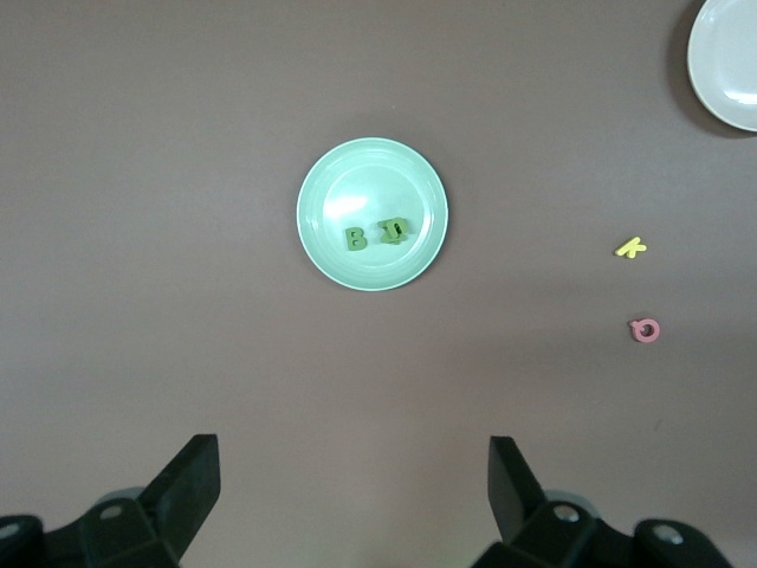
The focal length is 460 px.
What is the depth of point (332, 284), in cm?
64.4
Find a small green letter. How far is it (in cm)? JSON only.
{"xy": [356, 241], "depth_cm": 62.7}
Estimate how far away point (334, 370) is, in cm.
65.9
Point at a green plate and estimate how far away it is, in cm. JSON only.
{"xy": [371, 204], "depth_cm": 62.3}
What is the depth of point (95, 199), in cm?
65.1
